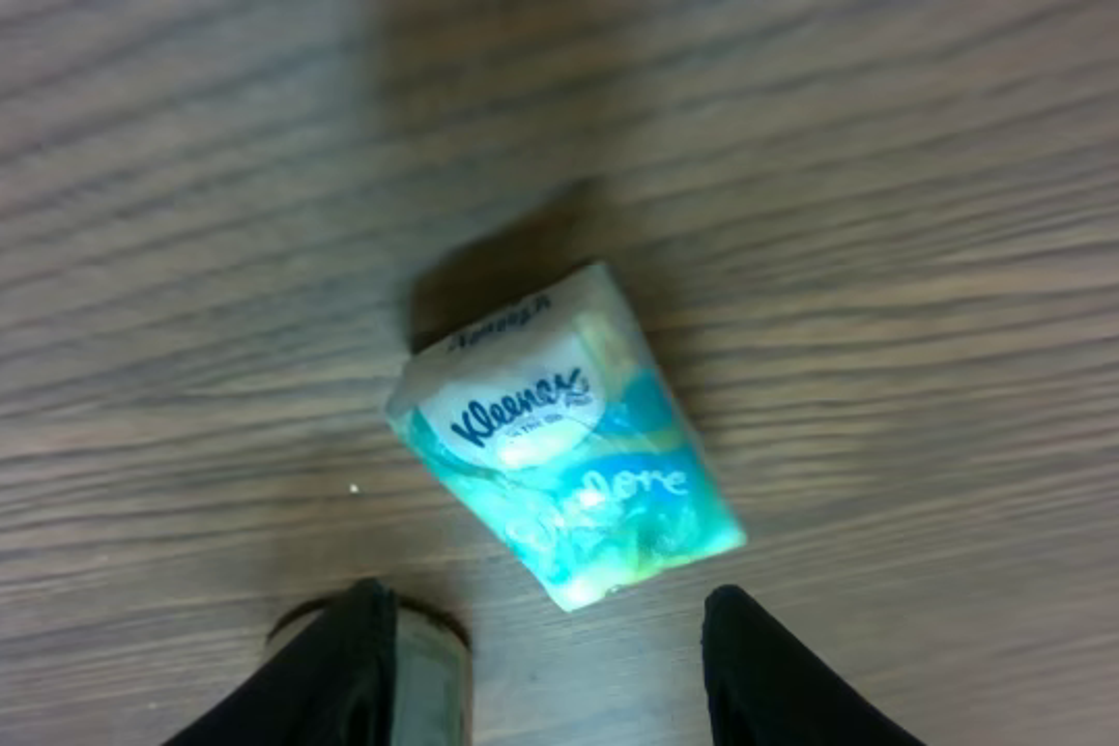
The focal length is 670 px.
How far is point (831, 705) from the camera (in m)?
0.06
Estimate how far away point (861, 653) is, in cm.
23.8
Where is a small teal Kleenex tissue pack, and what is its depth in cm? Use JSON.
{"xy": [568, 440], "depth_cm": 13.6}
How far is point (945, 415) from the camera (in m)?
0.18
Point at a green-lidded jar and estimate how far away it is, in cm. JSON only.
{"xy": [438, 674], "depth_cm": 19.3}
